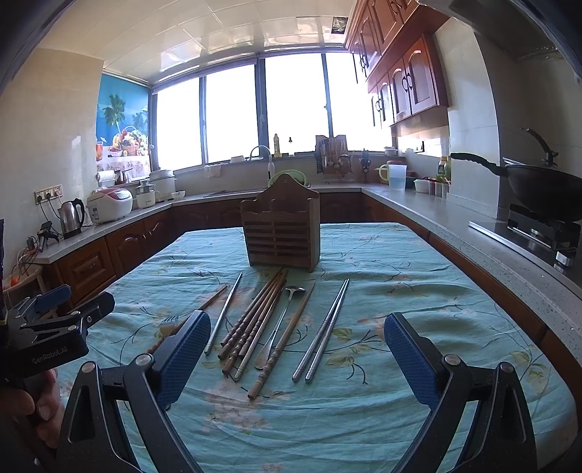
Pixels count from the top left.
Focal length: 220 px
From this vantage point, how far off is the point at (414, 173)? 157.4 cm
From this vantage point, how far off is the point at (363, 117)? 180.7 cm
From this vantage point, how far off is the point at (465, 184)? 69.9 cm
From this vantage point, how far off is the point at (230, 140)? 198.3 cm
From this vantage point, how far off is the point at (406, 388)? 16.3 cm
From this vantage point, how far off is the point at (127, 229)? 104.4 cm
